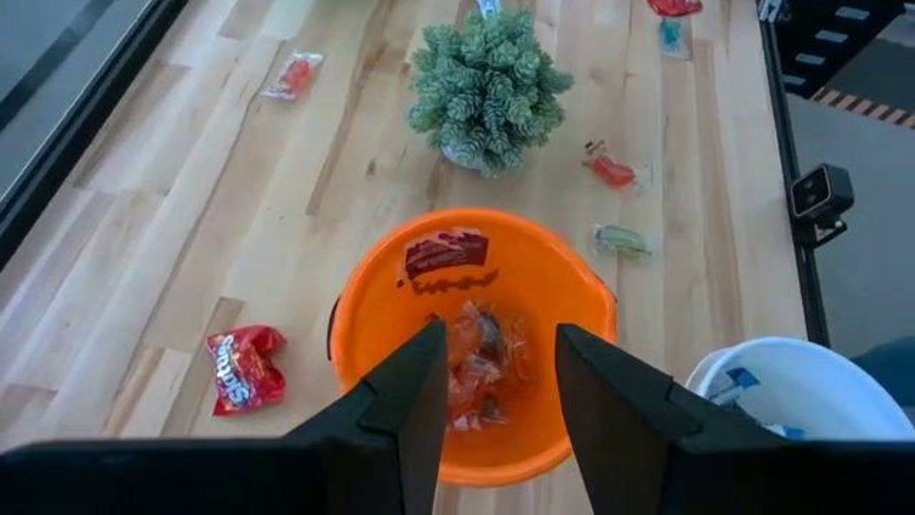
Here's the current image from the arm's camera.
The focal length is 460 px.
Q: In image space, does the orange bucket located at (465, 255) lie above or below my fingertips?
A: above
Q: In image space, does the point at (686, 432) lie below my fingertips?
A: yes
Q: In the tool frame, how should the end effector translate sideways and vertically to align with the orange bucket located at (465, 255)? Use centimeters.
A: 0.8 to the left, then 5.5 down
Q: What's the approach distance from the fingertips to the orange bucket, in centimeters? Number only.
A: 22.1
